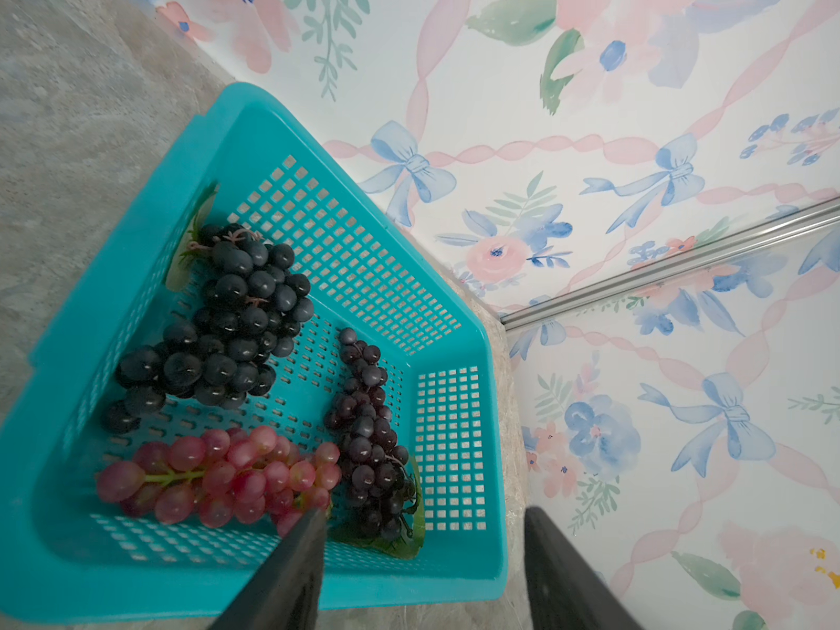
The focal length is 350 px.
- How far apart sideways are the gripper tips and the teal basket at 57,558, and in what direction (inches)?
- 4.2 inches to the left
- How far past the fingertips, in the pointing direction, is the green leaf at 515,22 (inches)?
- 15.1 inches
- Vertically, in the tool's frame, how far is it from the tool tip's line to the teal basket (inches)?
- 0.6 inches down
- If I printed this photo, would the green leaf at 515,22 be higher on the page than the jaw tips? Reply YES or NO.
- YES
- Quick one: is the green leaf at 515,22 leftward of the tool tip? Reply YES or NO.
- NO
